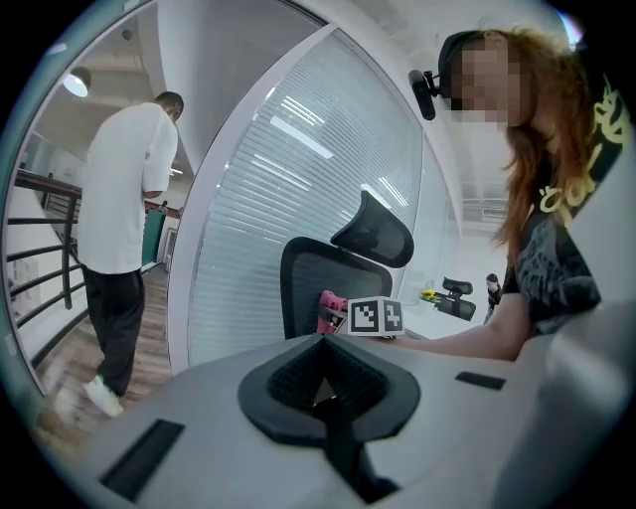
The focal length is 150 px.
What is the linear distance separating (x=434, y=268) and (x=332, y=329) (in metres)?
1.774

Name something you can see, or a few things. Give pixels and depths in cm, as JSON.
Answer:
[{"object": "chair", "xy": [333, 278], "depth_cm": 45.9}]

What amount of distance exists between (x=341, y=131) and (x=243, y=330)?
0.825m

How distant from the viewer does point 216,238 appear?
324 mm

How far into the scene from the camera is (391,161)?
74.8 centimetres

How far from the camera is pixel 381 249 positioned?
494mm

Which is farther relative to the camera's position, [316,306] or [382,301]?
[316,306]

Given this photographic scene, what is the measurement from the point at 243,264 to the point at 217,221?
0.132 m

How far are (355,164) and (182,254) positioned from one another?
698 millimetres

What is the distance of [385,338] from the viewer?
23.2 cm

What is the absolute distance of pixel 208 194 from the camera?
29.0 centimetres

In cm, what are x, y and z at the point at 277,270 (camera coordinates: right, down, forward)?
(-12.6, 4.5, 43.9)

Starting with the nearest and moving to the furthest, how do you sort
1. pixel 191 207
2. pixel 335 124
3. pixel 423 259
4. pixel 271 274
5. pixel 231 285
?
pixel 191 207, pixel 231 285, pixel 271 274, pixel 335 124, pixel 423 259

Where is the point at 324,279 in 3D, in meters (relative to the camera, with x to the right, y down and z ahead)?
(0.014, 0.070, 0.436)

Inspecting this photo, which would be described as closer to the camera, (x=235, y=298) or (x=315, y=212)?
(x=235, y=298)

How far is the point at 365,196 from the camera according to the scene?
345 millimetres

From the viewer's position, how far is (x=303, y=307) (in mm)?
382

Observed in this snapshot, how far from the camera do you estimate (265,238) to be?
16.13 inches
